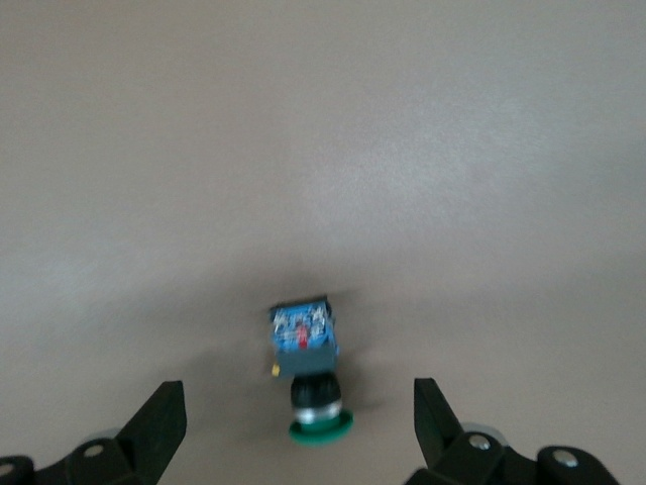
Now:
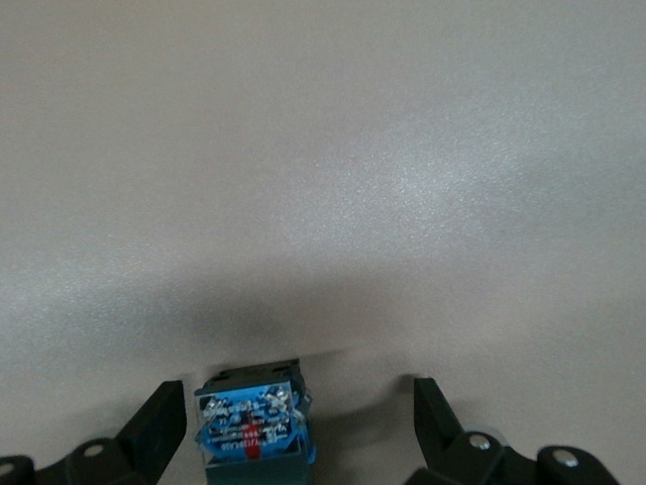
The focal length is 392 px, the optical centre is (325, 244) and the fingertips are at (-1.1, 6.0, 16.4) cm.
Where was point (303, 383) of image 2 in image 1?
[331, 308]
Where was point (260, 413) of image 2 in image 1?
[307, 323]
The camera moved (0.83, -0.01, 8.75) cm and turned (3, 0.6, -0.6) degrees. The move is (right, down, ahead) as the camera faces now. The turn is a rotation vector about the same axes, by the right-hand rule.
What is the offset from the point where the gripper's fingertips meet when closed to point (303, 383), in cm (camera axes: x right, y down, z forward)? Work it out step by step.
Same point in image 1: (331, 308)
Lens distortion: small
Without the rotation = (331, 308) rotated by (-3, -0.6, 0.6) degrees = (326, 329)
Shift in y = 329 - 383 = -54 px
Pixels from centre = 329 - 244 = 85 px
Depth = (focal length * move down - pixels from centre * move ahead) / shift = (392 * (-0.01) - 85 * 8.75) / (-54) = (-3.92 - 743.75) / (-54) = -747.67 / (-54) = 13.8 cm
Right of the camera = (x - centre x) * depth / focal length = (303 - 325) * 13.8 / 392 = -0.8 cm
Down from the camera = (y - centre y) * depth / focal length = (383 - 244) * 13.8 / 392 = 4.9 cm
Offset = (right, down, depth) - fingertips = (-0.8, 4.9, 13.8) - (-1.1, 6.0, 16.4) = (0.3, -1.1, -2.6) cm
Between the fingers? maybe
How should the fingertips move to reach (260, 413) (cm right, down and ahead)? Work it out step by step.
Same point in image 1: (307, 323)
Lens distortion: small
Without the rotation = (307, 323) rotated by (-3, -0.6, 0.6) degrees = (302, 344)
Shift in y = 344 - 413 = -69 px
Pixels from centre = 344 - 244 = 100 px
Depth = (focal length * move down - pixels from centre * move ahead) / shift = (392 * (-0.01) - 100 * 8.75) / (-69) = (-3.92 - 875) / (-69) = -878.92 / (-69) = 12.7 cm
Right of the camera = (x - centre x) * depth / focal length = (260 - 325) * 12.7 / 392 = -2.1 cm
Down from the camera = (y - centre y) * depth / focal length = (413 - 244) * 12.7 / 392 = 5.5 cm
Offset = (right, down, depth) - fingertips = (-2.1, 5.5, 12.7) - (-1.1, 6.0, 16.4) = (-1.0, -0.5, -3.7) cm
Between the fingers? maybe
